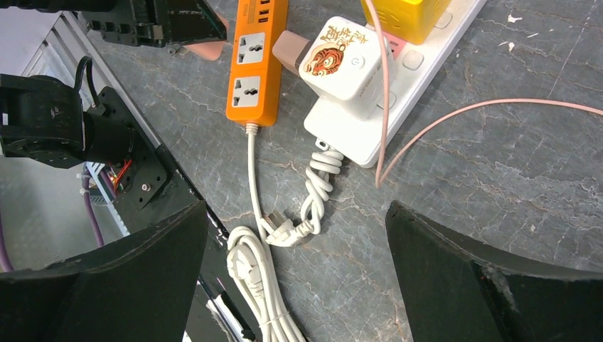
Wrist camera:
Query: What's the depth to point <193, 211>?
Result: 0.128 m
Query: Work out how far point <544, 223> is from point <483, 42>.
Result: 0.166 m
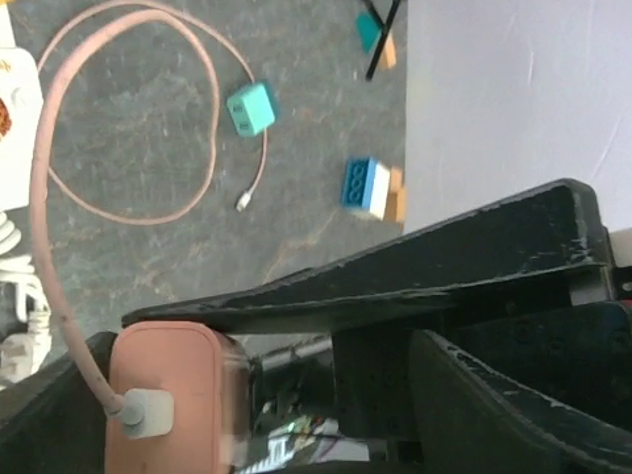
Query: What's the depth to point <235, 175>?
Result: 0.569 m
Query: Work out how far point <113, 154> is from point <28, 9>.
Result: 0.117 m
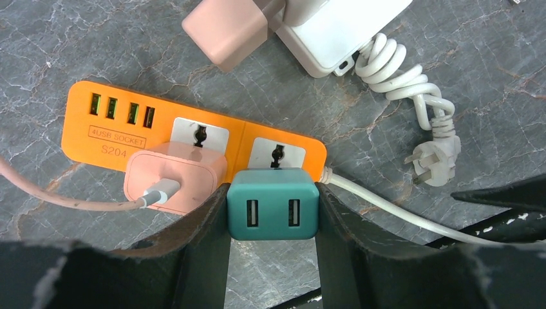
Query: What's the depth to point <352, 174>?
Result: 0.216 m
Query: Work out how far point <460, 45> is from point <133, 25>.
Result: 0.235 m
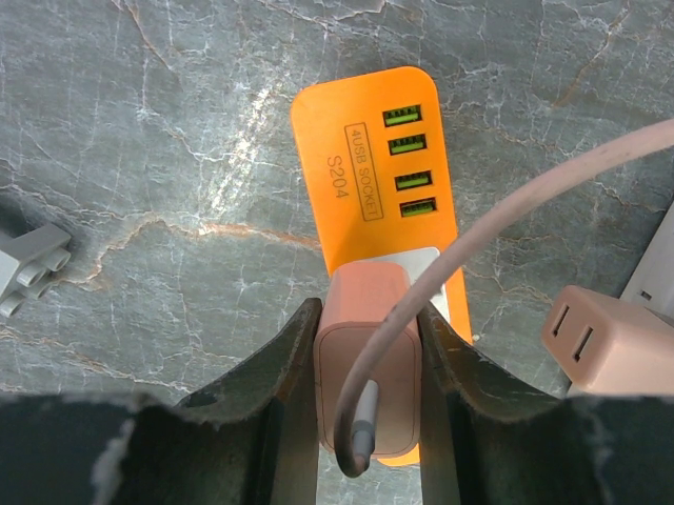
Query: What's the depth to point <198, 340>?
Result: 0.212 m
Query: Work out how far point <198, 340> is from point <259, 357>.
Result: 0.124 m
